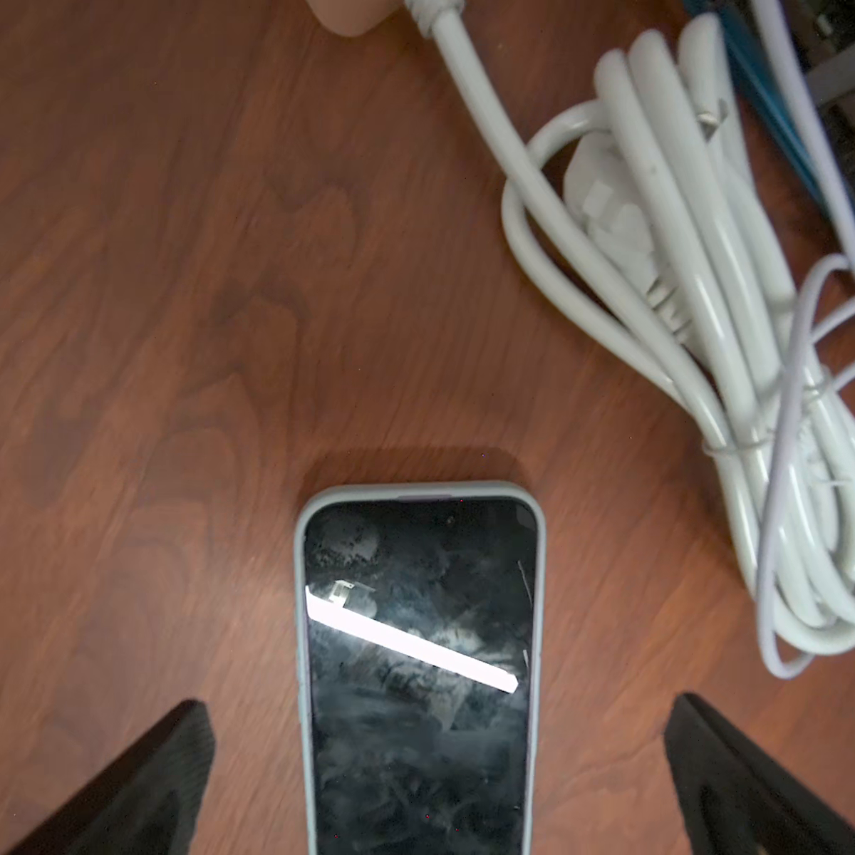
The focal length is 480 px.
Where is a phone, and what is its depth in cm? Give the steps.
Location: (419, 562)
Edge pixels: (298, 668), (539, 668)
Size in pixels = 539 - 298 = 241 px
Physical size ≈ 7.5 cm
Depth = focal length * physical size / size in pixels = 480 * 7.5 / 241 = 14.9 cm
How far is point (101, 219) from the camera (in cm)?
12.1
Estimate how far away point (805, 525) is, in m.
0.13
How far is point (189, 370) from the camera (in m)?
0.13
